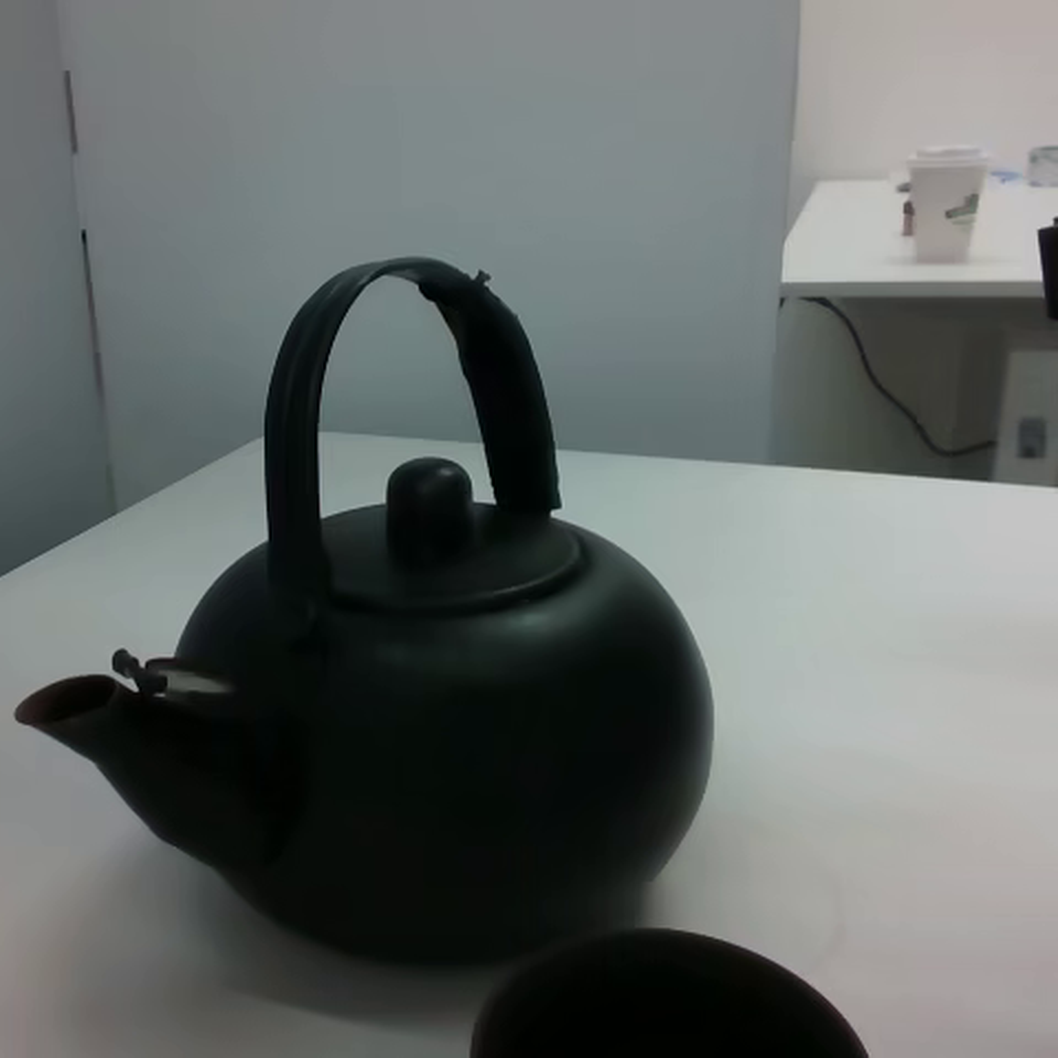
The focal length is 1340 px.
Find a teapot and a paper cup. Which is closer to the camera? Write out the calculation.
Teapot: at (424, 726), depth ≈ 27.9 cm
Paper cup: at (948, 175), depth ≈ 152.8 cm
Depths: 27.9 < 152.8
Closer to the camera: teapot
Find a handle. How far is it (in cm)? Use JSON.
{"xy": [497, 364], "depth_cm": 34.5}
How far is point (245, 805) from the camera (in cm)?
27.9
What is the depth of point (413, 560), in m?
0.309
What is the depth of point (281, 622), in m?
0.292
